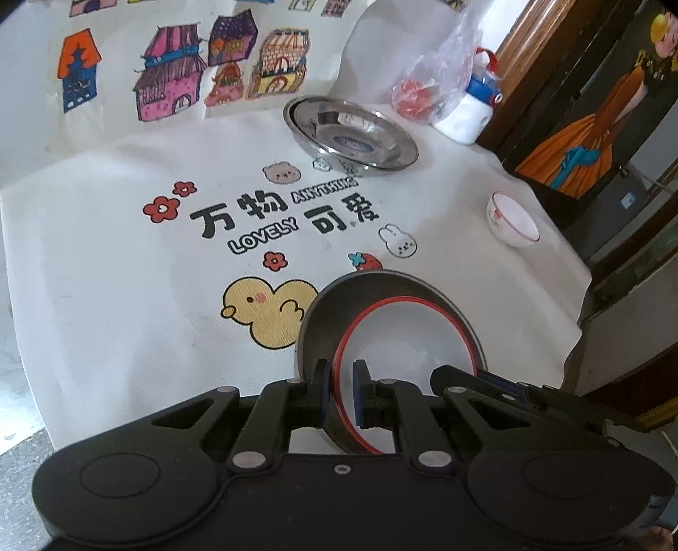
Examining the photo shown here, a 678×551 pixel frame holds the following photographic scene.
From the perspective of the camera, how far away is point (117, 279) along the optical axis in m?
0.178

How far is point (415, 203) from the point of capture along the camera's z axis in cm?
34.9

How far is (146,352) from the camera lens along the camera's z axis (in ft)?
0.538

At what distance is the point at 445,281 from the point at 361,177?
147 mm

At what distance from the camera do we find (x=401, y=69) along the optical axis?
0.441 meters

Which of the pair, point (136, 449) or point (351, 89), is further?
point (351, 89)

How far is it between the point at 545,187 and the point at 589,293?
56.04 inches

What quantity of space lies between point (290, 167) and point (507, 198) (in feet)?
0.986

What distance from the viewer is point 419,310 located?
17.1cm

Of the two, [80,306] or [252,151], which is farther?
[252,151]

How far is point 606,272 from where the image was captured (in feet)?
5.726

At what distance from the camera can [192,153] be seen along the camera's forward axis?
265 millimetres

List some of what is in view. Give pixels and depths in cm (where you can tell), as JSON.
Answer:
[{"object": "steel dish", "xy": [351, 135], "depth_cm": 36.6}, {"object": "red-rimmed bowl", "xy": [407, 343], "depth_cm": 17.7}, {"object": "tablecloth", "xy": [106, 276], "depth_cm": 17.5}, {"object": "grey steel bowl", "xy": [381, 283], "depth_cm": 18.4}, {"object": "small bowl", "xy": [513, 221]}]

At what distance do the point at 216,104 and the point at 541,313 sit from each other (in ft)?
1.510

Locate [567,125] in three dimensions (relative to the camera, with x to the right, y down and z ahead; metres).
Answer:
(0.677, -0.499, 0.671)

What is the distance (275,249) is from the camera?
0.242 meters

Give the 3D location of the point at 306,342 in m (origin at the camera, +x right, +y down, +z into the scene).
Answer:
(-0.018, 0.025, 0.159)

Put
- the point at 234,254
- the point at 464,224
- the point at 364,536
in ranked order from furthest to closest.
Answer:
the point at 464,224, the point at 234,254, the point at 364,536
